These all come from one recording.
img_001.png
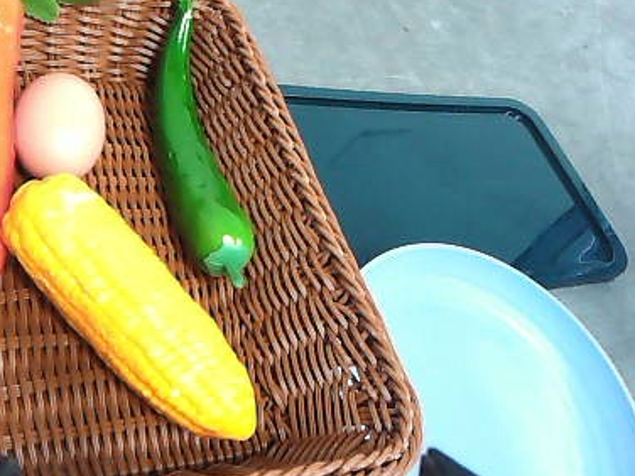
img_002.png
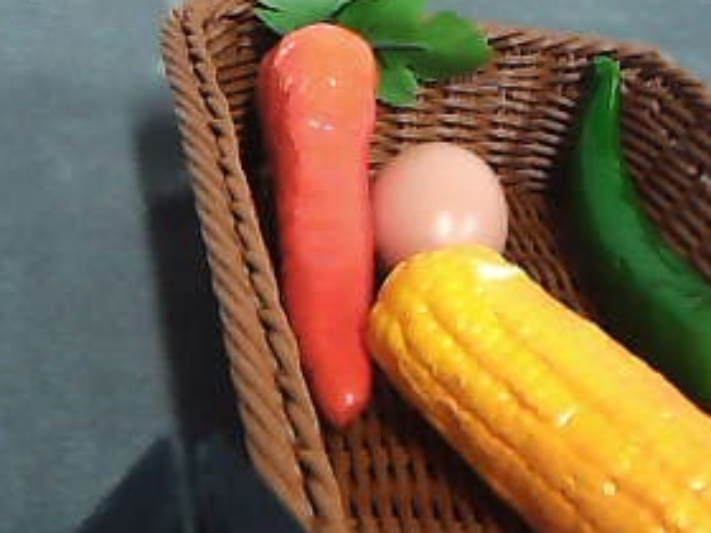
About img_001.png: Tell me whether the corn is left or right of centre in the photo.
left

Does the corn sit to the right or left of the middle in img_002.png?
right

